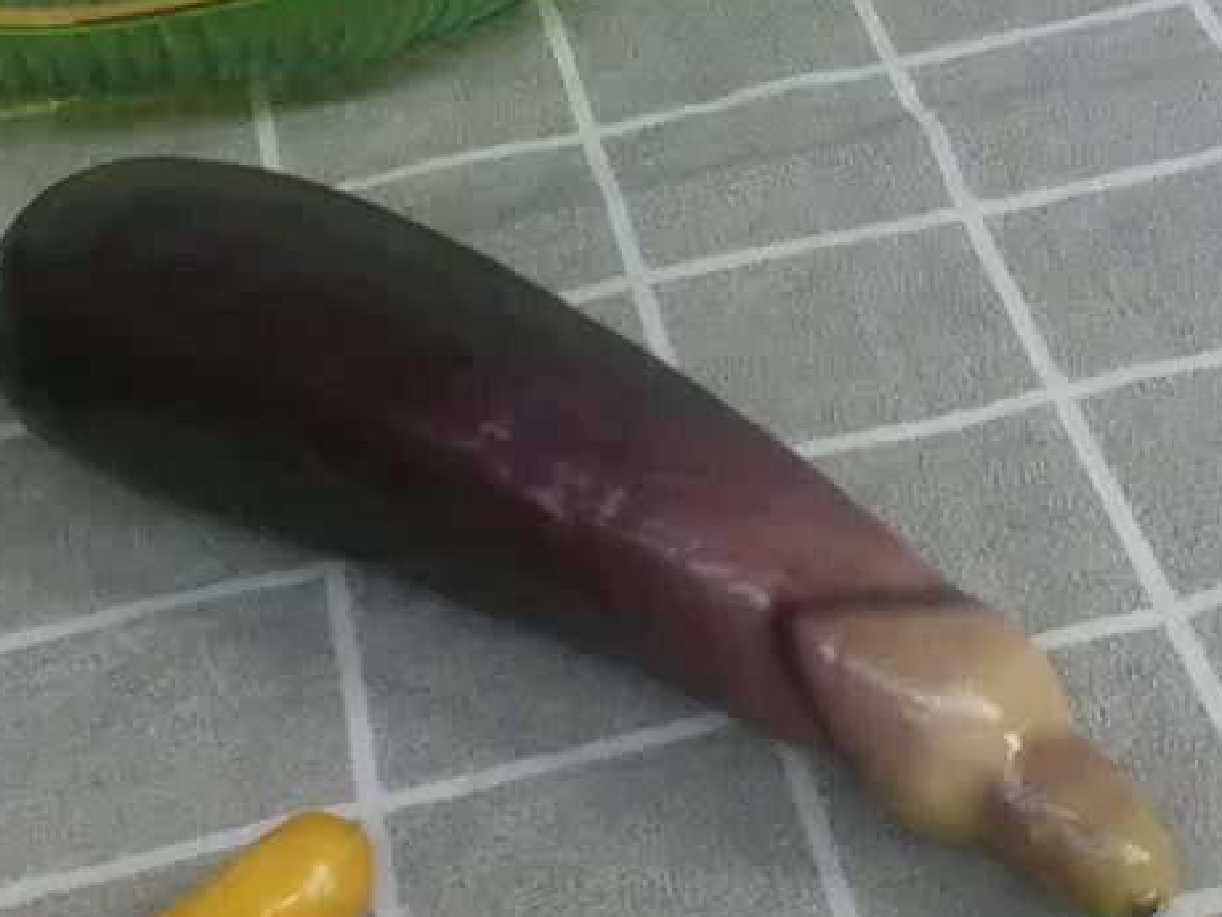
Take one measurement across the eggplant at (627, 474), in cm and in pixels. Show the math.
Physical size ≈ 3.3 cm
Edges: (555, 635), (674, 371)
Apparent size = √((674 - 555)² + (635 - 371)²) = 290 px
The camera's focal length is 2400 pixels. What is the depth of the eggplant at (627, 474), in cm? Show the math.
Depth = focal length · physical size / apparent size = 2400 · 3.3 / 290 = 27.3 cm
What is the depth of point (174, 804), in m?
0.28
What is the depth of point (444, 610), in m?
0.29
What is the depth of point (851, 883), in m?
0.26
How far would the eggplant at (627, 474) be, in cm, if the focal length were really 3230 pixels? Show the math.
Depth = focal length · physical size / apparent size = 3230 · 3.3 / 290 = 36.8 cm
